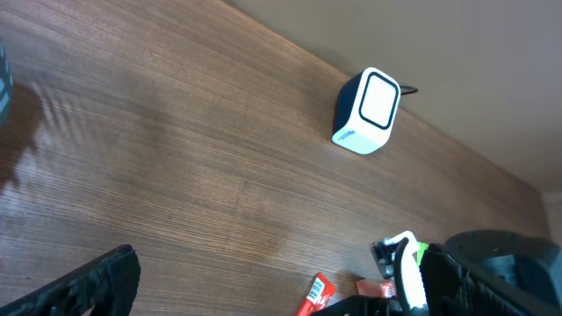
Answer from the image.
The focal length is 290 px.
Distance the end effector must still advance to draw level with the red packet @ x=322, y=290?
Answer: 210 mm
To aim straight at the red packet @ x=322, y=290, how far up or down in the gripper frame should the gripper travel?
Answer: down by 273 mm
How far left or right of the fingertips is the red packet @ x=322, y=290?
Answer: right by 59 mm
